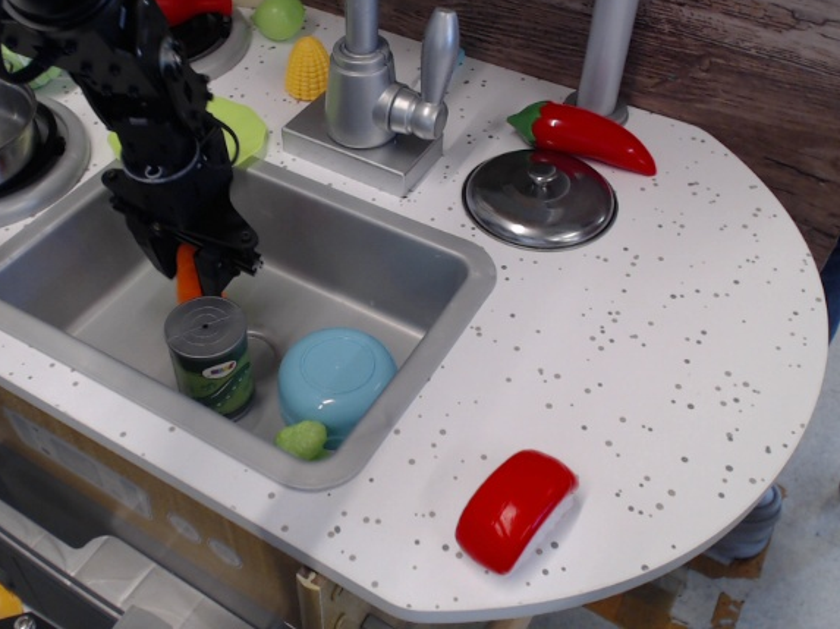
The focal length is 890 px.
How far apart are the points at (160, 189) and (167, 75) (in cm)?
8.4
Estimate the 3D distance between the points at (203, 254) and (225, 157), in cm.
5.5
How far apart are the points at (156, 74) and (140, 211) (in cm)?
14.0
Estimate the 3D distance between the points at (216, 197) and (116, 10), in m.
0.180
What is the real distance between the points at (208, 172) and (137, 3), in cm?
12.6
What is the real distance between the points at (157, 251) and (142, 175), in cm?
9.4
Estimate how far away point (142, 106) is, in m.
0.427
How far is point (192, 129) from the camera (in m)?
0.433
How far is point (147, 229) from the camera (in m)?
0.512
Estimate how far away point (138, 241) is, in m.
0.523
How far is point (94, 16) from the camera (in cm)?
32.1
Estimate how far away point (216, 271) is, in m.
0.500
